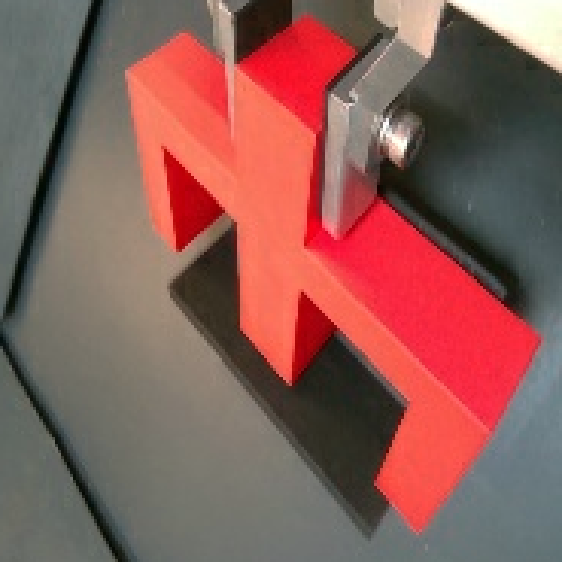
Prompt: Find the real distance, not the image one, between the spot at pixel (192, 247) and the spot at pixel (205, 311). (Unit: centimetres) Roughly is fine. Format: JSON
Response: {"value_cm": 6}

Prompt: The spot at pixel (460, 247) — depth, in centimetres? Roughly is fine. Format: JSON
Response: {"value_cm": 15}

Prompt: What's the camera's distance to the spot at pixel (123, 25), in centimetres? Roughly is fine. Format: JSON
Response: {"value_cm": 28}

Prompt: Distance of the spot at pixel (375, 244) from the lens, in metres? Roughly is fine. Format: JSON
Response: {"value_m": 0.15}

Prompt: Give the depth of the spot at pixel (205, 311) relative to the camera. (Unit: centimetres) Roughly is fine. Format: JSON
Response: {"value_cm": 22}

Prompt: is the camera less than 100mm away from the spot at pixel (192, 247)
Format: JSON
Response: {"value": false}

